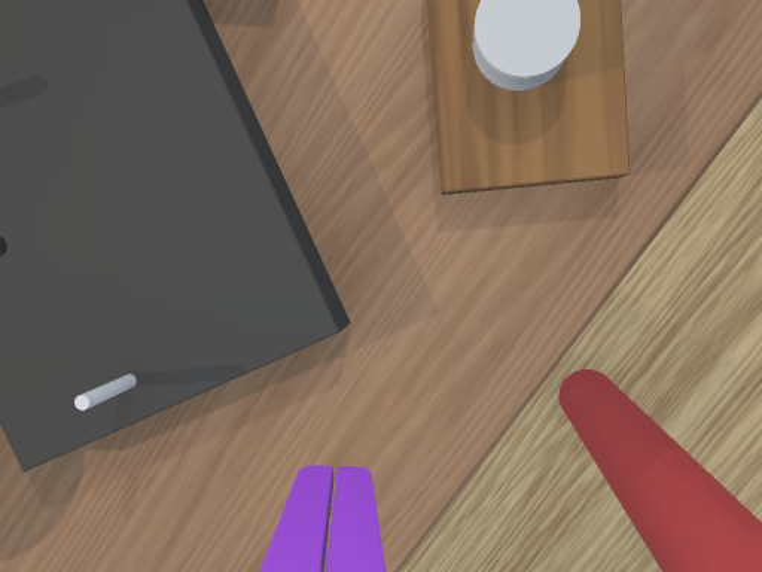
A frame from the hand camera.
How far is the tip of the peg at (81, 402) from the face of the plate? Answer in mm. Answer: 23
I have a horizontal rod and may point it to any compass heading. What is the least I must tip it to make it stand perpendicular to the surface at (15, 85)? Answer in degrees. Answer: 90
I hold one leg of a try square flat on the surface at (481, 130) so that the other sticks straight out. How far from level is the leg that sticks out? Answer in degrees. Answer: 90
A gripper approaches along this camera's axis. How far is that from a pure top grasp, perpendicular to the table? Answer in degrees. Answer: 9
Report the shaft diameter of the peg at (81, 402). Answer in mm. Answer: 4
